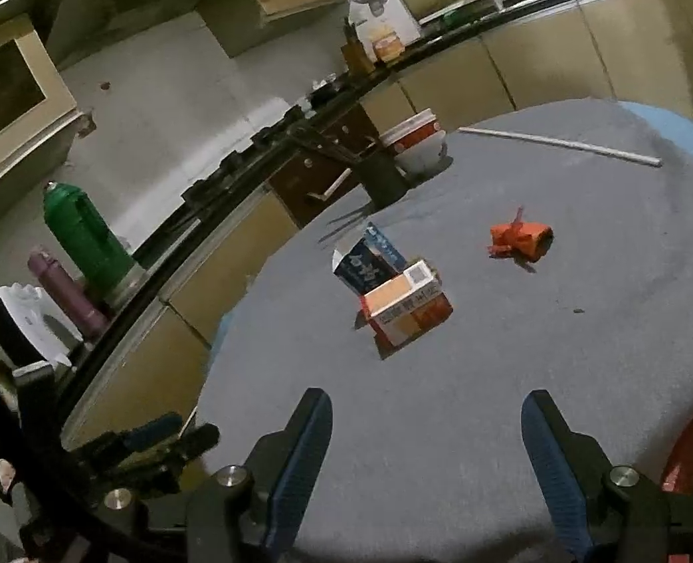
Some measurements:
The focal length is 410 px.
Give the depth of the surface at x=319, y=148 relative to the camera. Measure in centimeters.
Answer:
74.2 cm
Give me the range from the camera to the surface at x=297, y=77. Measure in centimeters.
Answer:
202.7 cm
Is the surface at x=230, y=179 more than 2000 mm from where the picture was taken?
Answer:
no
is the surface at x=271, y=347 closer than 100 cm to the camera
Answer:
yes
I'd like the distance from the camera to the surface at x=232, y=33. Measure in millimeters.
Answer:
1598 mm
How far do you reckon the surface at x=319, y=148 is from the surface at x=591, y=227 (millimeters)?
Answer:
518 mm
